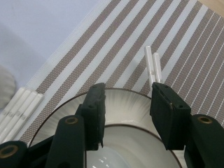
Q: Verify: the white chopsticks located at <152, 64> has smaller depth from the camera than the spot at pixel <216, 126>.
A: No
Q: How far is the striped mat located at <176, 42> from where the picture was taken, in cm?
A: Around 23.4 cm.
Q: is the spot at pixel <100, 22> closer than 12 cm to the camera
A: No
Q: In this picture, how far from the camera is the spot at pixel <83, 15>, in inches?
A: Around 9.0 in.
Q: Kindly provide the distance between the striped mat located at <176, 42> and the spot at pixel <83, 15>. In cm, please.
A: 14.8 cm
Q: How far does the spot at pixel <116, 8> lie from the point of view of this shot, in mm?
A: The camera is 237 mm from the spot at pixel <116, 8>.
